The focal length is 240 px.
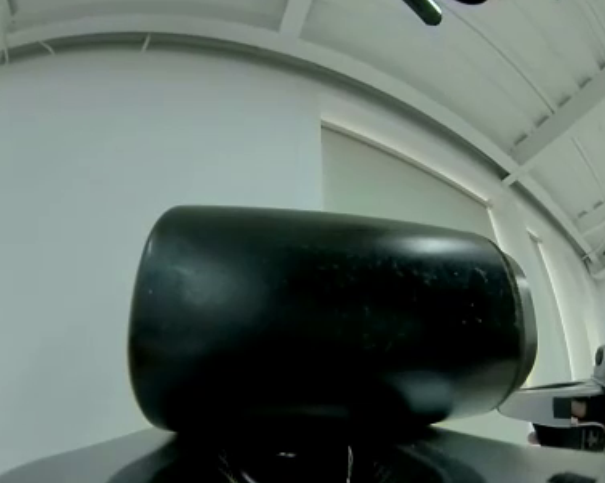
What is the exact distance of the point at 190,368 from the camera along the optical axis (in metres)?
0.060

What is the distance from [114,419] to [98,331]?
0.184m

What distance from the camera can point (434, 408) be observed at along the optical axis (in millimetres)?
67

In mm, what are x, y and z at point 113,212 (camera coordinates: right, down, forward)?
(-481, -94, 537)

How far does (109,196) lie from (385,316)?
743 mm

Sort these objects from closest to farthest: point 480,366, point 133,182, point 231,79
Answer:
1. point 480,366
2. point 133,182
3. point 231,79

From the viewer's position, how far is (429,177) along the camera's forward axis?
159.8cm

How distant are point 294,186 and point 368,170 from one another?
0.684 meters

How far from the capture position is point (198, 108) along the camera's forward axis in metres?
0.869

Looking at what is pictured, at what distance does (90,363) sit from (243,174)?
64.3cm

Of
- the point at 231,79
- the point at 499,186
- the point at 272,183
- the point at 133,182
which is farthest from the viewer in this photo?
the point at 499,186

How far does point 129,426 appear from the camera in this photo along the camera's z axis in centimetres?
31.0

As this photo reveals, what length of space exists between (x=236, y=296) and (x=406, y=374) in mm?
58

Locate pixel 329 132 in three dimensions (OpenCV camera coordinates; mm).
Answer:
(156, -631, 1386)

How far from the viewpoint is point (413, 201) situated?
134.7 centimetres

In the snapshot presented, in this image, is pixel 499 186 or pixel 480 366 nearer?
pixel 480 366

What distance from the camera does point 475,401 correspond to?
6.8 cm

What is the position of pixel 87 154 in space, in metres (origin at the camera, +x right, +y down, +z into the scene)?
(-0.651, -0.302, 0.603)

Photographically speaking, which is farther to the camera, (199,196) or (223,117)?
(223,117)

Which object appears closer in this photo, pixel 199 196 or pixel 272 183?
pixel 199 196

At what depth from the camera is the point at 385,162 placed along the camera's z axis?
1.447 metres

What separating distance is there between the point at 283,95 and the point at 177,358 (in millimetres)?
1290

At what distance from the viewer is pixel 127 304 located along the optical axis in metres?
0.437
